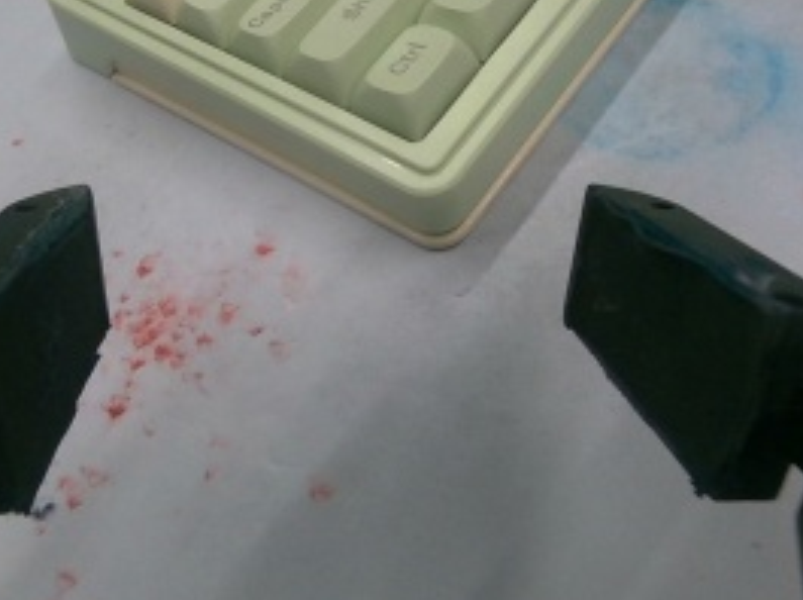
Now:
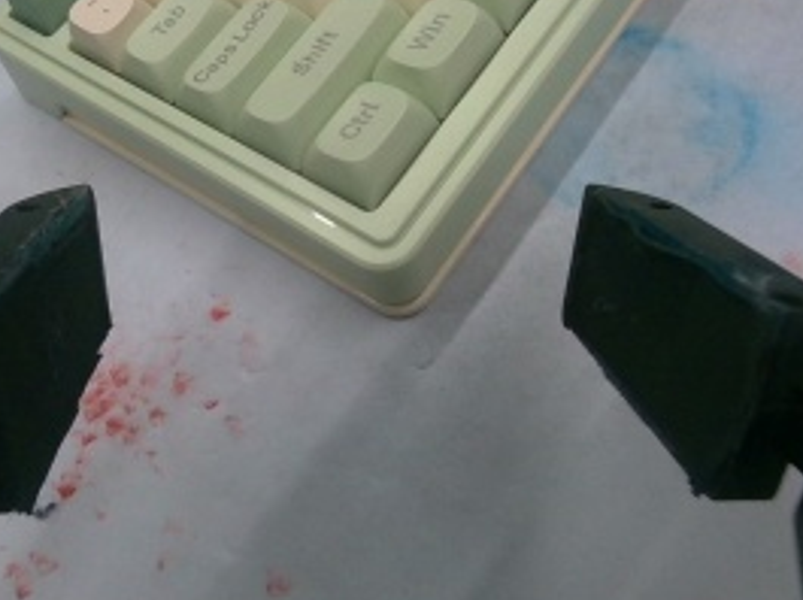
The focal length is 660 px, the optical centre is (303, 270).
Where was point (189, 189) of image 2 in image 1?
[235, 136]
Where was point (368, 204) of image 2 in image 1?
[414, 135]
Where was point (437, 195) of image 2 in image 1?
[479, 128]
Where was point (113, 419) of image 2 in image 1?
[161, 346]
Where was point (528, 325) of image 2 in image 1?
[562, 255]
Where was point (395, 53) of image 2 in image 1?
out of view
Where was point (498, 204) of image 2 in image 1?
[533, 147]
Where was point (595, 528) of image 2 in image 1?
[626, 435]
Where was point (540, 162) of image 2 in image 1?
[574, 109]
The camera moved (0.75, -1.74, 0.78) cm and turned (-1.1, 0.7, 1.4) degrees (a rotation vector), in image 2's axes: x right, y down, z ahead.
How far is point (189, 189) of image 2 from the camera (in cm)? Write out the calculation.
In image 1: (235, 136)
Lens distortion: small
Corrected for the turn = (235, 136) rotated by (1.1, -0.7, -1.4) degrees = (223, 124)
Parallax in y = 124 − 189 = -65 px
Pixels from centre = 124 − 270 = -146 px
Depth = (focal length × move down − pixels from centre × move ahead) ÷ parallax = (660 × (-1.74) − (-146) × 0.78) ÷ (-65) = (-1148.4 − (-113.88)) ÷ (-65) = -1034.52 ÷ (-65) = 15.9 cm
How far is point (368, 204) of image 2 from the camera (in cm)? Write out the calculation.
In image 1: (414, 135)
Lens distortion: small
Corrected for the turn = (414, 135) rotated by (1.1, -0.7, -1.4) degrees = (403, 119)
Parallax in y = 119 − 204 = -85 px
Pixels from centre = 119 − 270 = -151 px
Depth = (focal length × move down − pixels from centre × move ahead) ÷ parallax = (660 × (-1.74) − (-151) × 0.78) ÷ (-85) = (-1148.4 − (-117.78)) ÷ (-85) = -1030.62 ÷ (-85) = 12.1 cm
